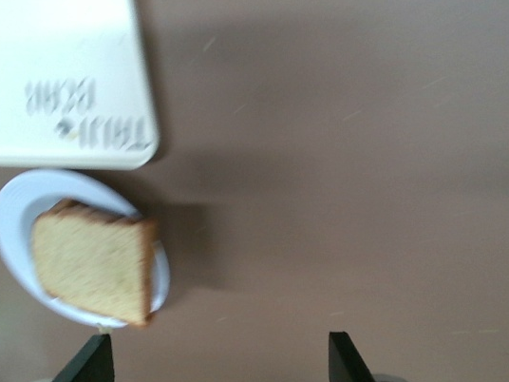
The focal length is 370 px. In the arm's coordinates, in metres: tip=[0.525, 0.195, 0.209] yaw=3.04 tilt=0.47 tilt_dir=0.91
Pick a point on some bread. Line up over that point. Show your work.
Bread: at (93, 255)
Where the gripper would land: (291, 160)
Offset right in the image ≈ -0.193 m
Offset up in the image ≈ -0.099 m
Image right, in the arm's axes = (cos(yaw), sin(yaw)) = (cos(3.04), sin(3.04)) = (-0.995, 0.101)
Image up, in the arm's axes = (-sin(yaw), cos(yaw)) = (-0.101, -0.995)
Move = offset right × image right + offset up × image up = -0.193 × (-0.995, 0.101) + (-0.099) × (-0.101, -0.995) = (0.202, 0.079) m
Target = tip + move = (0.525, 0.195) + (0.202, 0.079) = (0.727, 0.274) m
Distance to move = √(0.202² + 0.079²) = 0.217 m
Lined up before moving (within 0.02 m)? 0.217 ≥ 0.02, so no
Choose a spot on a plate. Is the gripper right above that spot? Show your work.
Plate: at (31, 193)
Where the gripper would land: (291, 160)
Offset right in the image ≈ -0.280 m
Offset up in the image ≈ -0.052 m
Image right, in the arm's axes = (cos(yaw), sin(yaw)) = (cos(3.04), sin(3.04)) = (-0.995, 0.101)
Image up, in the arm's axes = (-sin(yaw), cos(yaw)) = (-0.101, -0.995)
Move = offset right × image right + offset up × image up = -0.280 × (-0.995, 0.101) + (-0.052) × (-0.101, -0.995) = (0.284, 0.023) m
Target = tip + move = (0.525, 0.195) + (0.284, 0.023) = (0.809, 0.218) m
Distance to move = √(0.284² + 0.023²) = 0.285 m
Lined up (within 0.02 m)? 0.285 ≥ 0.02, so no
